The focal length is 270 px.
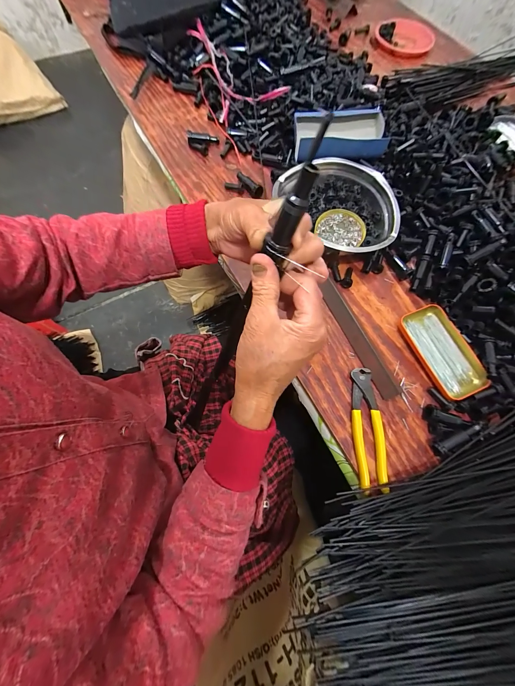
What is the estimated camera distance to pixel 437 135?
0.507 meters

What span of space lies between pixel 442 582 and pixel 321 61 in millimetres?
1135

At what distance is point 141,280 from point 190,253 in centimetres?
8.0

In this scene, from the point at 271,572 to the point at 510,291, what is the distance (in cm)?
79.4

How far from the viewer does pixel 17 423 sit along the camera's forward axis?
0.175m

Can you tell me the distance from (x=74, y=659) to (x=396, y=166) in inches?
27.71

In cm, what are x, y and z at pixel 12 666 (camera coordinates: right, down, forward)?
(-10.6, 14.1, 11.6)

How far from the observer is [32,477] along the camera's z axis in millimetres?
169

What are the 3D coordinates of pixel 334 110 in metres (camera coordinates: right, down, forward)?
(0.156, -0.470, 0.542)

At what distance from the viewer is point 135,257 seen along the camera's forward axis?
1.044 ft

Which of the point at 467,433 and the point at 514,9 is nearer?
the point at 467,433

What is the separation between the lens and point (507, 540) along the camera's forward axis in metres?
0.504

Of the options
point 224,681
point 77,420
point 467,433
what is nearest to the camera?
point 77,420

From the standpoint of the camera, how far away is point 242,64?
0.622 meters

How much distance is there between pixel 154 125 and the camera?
61.0 centimetres

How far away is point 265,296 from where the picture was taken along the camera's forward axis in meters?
0.223

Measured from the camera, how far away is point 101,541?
6.92 inches

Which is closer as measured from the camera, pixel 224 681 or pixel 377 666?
pixel 377 666

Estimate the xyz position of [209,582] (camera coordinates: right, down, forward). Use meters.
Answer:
(-0.039, 0.197, 0.221)

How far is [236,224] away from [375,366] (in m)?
0.292

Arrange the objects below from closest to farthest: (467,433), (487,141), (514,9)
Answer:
(467,433), (487,141), (514,9)

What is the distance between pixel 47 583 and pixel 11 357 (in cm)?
13.8

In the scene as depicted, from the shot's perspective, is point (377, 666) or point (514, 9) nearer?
point (377, 666)
